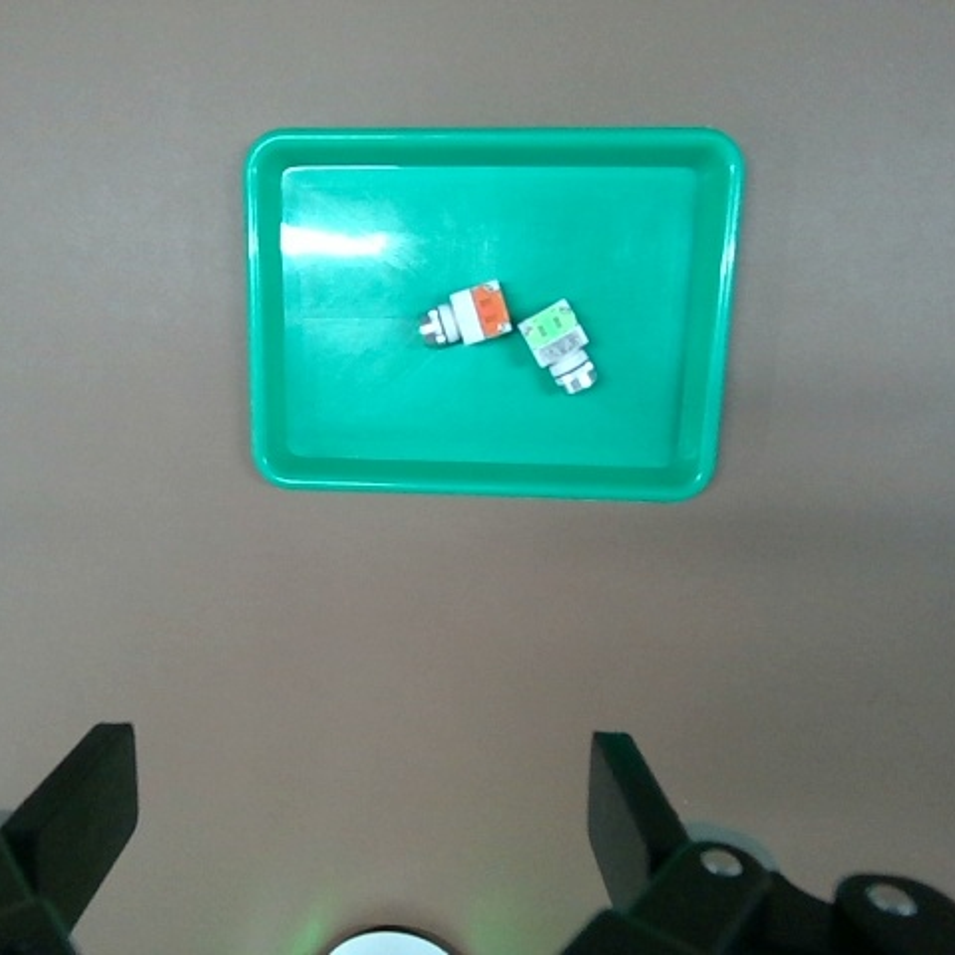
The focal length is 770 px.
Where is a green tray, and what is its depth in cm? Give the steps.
Location: (373, 223)
Edges: (249, 315), (727, 315)
Span in pixels = 727 − 249 = 478 px
Physical span ≈ 33.7 cm
Distance = focal length × physical span ÷ span in pixels = 770 × 33.7 ÷ 478 = 54.3 cm
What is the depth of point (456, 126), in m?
0.536
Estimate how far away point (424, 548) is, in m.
0.608
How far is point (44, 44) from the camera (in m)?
0.545
